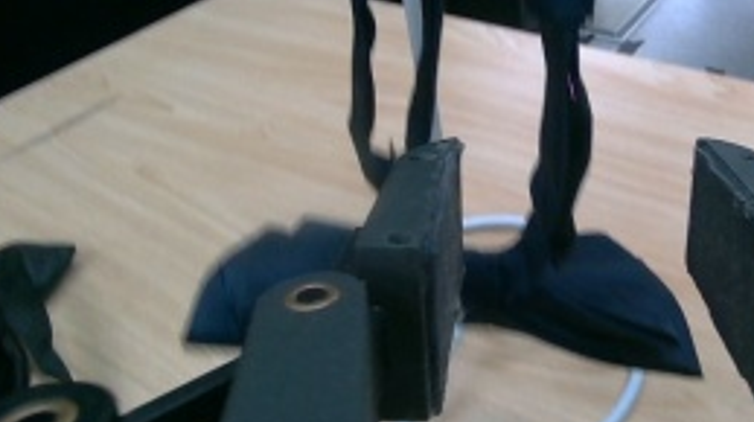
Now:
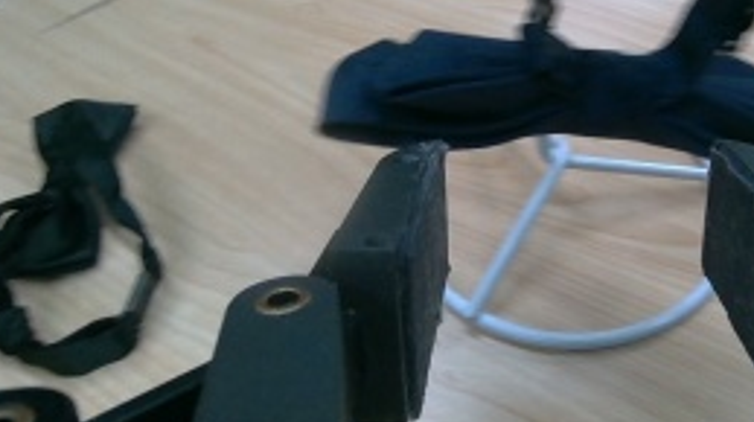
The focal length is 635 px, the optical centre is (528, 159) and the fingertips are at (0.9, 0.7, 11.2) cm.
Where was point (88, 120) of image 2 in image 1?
[24, 266]
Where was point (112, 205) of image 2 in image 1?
[40, 355]
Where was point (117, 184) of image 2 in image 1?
[49, 332]
